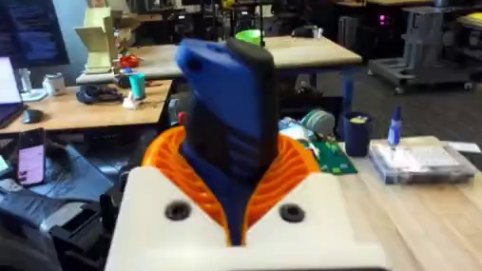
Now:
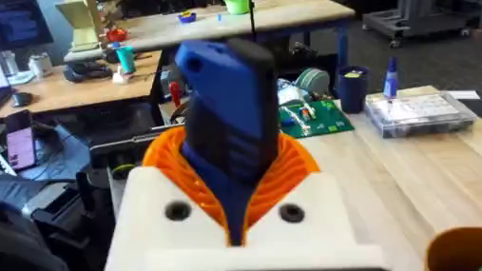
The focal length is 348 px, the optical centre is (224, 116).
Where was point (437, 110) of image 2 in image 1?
[439, 161]
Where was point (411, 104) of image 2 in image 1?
[413, 152]
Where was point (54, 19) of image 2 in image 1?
[72, 42]
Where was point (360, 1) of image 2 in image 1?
[367, 47]
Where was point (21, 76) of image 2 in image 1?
[34, 93]
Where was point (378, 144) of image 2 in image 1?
[381, 189]
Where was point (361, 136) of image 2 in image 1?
[364, 180]
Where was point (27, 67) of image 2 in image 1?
[40, 86]
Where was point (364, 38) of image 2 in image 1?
[369, 83]
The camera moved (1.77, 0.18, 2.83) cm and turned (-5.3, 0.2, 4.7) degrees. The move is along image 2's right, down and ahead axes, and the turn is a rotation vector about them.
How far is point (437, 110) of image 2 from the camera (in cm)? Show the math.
Match in image 1: (439, 161)
Lens distortion: small
With the camera's turn undone = (439, 161) rotated by (5.3, -0.2, -4.7) degrees = (438, 111)
Shift in x = 438 − 437 = 1 px, too small to triangulate
Depth by eye ≈ 73.7 cm
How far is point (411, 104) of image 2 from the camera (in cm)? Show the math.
Match in image 1: (413, 152)
Lens distortion: small
With the camera's turn undone = (413, 152) rotated by (5.3, -0.2, -4.7) degrees = (412, 104)
Shift in x = 412 − 411 = 1 px, too small to triangulate
Depth by eye ≈ 77.9 cm
